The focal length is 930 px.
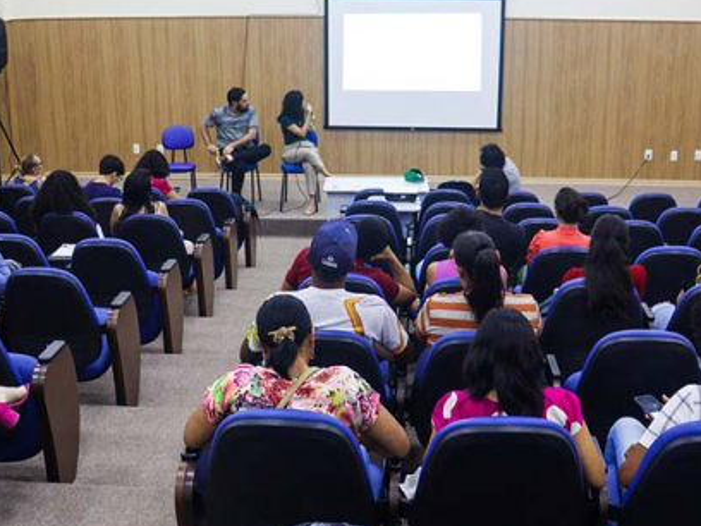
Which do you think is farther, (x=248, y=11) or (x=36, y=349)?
(x=248, y=11)

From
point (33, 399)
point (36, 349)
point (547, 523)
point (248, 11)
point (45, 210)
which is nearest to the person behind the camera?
point (547, 523)

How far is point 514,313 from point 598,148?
9330 millimetres

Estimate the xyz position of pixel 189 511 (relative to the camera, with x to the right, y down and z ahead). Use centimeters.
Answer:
(-52, 81, 303)

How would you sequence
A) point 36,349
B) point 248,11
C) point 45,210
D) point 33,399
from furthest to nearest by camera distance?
point 248,11 → point 45,210 → point 36,349 → point 33,399

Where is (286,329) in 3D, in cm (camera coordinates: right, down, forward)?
(-20, 21, 290)

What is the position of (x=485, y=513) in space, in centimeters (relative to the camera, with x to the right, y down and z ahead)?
(39, 73, 271)

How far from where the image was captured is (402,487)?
9.69 ft

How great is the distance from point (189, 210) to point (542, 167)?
6.07 metres

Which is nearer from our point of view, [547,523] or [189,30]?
[547,523]

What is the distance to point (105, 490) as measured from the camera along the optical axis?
4002 mm

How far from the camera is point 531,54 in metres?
11.5

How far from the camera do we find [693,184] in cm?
1166

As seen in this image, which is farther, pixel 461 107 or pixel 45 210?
pixel 461 107

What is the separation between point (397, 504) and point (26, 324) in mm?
2483

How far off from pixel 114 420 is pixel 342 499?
7.93 ft

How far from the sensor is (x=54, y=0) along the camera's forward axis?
11922 millimetres

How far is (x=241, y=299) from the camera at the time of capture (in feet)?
23.8

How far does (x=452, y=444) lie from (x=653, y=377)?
1.23m

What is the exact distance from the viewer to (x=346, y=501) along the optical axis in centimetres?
273

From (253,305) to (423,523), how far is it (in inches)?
176

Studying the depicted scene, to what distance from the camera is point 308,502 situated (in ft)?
8.91

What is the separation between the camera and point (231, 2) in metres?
11.6
